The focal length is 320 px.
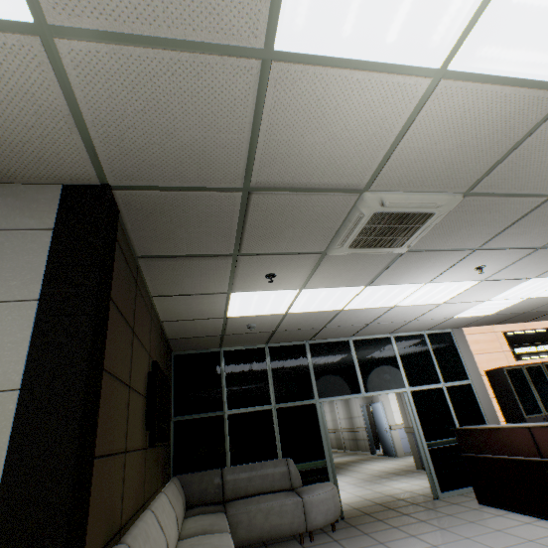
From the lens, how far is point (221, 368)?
664cm

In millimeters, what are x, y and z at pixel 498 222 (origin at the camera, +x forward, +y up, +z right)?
(3478, 555, 2427)

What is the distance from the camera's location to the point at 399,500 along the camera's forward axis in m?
6.55

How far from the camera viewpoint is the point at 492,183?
111 inches

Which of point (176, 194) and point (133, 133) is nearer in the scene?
point (133, 133)

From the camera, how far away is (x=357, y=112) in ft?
6.44

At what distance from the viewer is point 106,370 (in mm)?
2110

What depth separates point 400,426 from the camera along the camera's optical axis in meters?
13.2

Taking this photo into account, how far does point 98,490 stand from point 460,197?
3524 millimetres

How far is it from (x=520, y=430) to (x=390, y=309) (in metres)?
2.52

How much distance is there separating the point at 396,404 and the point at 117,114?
14769mm

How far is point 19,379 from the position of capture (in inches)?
63.4

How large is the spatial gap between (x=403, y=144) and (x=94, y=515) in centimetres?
304

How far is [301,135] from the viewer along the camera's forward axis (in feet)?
6.75

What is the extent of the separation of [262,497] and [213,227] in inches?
186

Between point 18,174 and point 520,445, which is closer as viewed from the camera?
point 18,174

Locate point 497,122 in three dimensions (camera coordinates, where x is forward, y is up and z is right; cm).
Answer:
(220, 104, 153)

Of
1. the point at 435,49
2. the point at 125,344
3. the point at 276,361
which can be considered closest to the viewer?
the point at 435,49

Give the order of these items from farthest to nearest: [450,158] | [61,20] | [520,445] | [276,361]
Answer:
1. [276,361]
2. [520,445]
3. [450,158]
4. [61,20]

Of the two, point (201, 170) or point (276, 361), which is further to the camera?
point (276, 361)

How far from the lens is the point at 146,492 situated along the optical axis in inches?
132

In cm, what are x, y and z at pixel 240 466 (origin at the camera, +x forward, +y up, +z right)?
(583, -350, -61)

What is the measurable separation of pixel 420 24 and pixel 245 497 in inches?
261
